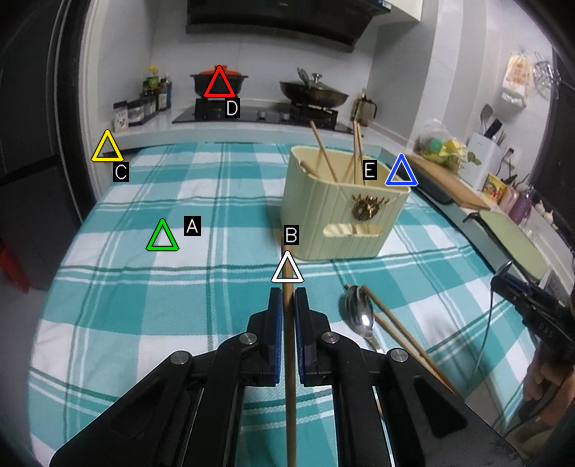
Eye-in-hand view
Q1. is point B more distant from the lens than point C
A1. Nope

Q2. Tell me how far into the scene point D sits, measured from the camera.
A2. 67 cm

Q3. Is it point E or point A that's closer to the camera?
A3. Point A

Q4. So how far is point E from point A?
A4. 71 cm

